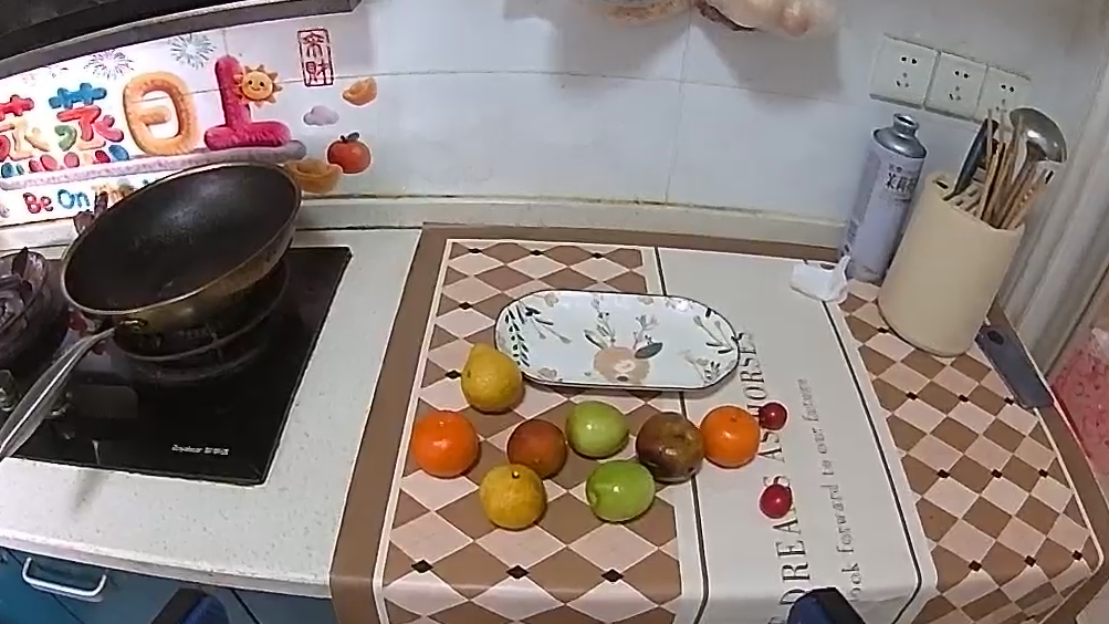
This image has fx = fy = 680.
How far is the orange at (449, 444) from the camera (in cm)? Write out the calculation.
Real size ≈ 6.6 cm
Edges: (410, 444), (480, 444)
Size in the image = 480 − 410 = 70 px
Depth = focal length × real size ÷ size in the image = 680 × 6.6 ÷ 70 = 64.1 cm
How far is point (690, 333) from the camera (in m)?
0.779
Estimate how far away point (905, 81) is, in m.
0.725
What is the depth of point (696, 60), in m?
0.758
